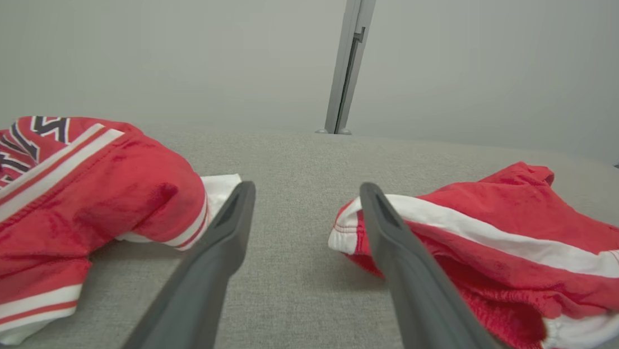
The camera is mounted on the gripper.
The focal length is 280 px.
In camera coordinates, the spot at <294, 129> has a depth of 759 millimetres.
In camera coordinates, the garment at <517, 218> has a depth of 253 millimetres.
In camera coordinates, the spot at <618, 187> has a depth of 431 millimetres.
In camera coordinates, the spot at <572, 281> has a depth of 199 millimetres.
In camera coordinates, the spot at <317, 310> has a depth of 197 millimetres.
In camera coordinates, the spot at <23, 82> has a depth of 632 millimetres.
Between the spot at <212, 146> and the spot at <179, 38>, the greater distance from the camera belongs to the spot at <179, 38>.
The spot at <317, 310> lies at a distance from the garment at <517, 218> of about 207 millimetres.
